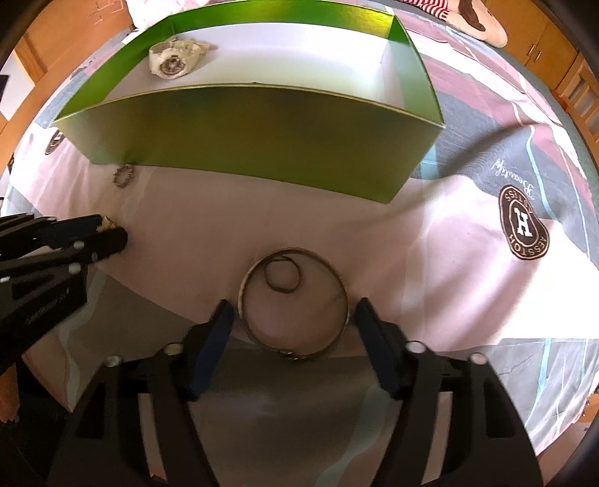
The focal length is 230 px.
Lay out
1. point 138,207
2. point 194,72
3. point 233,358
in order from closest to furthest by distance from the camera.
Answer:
point 233,358
point 138,207
point 194,72

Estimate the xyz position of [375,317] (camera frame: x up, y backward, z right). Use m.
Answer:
(-0.033, -0.096, 0.036)

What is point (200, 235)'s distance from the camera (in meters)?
0.134

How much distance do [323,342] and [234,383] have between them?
0.055 m

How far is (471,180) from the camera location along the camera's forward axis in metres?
0.136

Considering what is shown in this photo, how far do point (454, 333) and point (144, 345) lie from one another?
19.9 cm

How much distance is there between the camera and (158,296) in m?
0.122

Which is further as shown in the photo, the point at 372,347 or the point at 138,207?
the point at 138,207

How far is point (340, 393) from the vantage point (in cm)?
10.7

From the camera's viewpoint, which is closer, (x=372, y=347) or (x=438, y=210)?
(x=372, y=347)

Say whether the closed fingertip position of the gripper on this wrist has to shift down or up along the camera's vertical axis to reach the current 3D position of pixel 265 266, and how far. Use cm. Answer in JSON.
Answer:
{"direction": "up", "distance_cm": 2.4}

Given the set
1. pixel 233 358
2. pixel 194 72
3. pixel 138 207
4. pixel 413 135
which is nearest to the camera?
pixel 413 135

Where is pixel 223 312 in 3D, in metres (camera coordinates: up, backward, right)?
(-0.032, -0.103, -0.035)

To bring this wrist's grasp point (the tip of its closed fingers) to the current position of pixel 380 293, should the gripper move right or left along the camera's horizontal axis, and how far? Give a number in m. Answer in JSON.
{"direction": "right", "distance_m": 0.048}

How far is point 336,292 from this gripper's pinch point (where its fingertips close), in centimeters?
2.3

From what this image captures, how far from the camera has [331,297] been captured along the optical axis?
12.4 cm

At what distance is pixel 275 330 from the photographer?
0.389 ft

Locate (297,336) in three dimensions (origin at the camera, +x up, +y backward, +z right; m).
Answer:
(-0.050, -0.118, 0.001)

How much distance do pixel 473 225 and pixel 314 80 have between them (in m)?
0.190

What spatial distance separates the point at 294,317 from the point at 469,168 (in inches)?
6.61

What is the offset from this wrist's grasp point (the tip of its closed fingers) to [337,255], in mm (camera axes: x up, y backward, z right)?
(30, -2, 23)

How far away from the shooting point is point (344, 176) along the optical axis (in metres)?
0.124

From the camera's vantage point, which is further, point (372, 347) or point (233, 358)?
point (233, 358)

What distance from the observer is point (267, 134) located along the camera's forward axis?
104 mm

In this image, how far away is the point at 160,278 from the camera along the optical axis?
0.126 m

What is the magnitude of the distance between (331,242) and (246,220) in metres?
0.052

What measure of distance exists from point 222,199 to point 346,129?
0.089 meters
